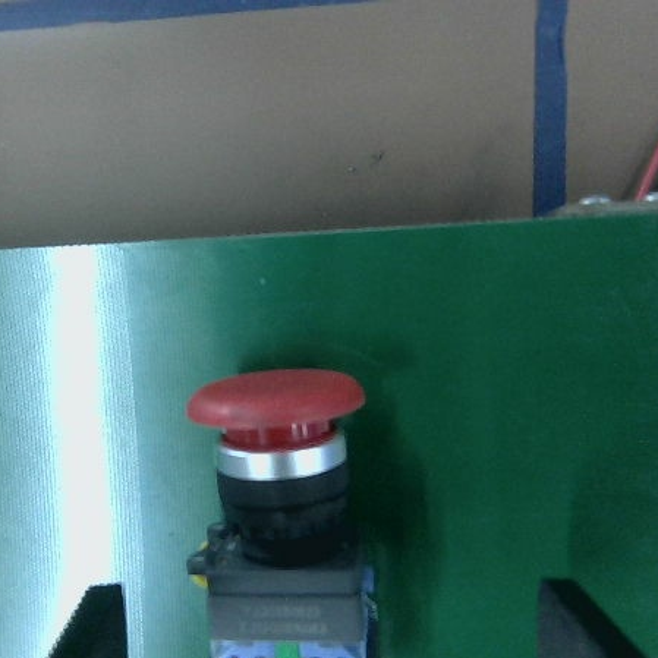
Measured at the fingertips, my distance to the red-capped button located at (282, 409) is five centimetres.
